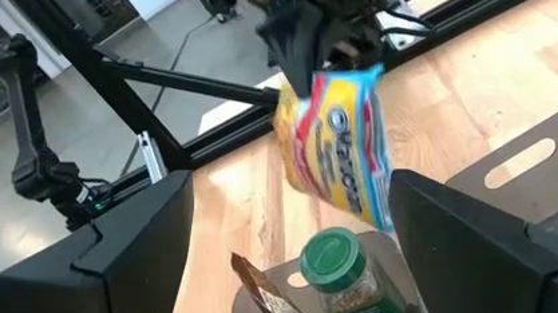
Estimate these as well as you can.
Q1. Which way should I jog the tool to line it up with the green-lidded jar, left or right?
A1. Right, that's it.

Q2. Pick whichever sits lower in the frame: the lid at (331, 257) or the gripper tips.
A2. In the frame, the lid at (331, 257) appears lower than the gripper tips.

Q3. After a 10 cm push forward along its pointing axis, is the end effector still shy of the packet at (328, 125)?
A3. Yes.

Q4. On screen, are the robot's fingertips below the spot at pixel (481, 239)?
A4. No.

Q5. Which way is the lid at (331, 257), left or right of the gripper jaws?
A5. I'd say right.

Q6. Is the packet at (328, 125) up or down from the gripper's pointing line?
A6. It's down in the gripper's frame.

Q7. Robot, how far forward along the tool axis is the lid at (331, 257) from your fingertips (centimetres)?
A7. Around 13.8 cm to go.

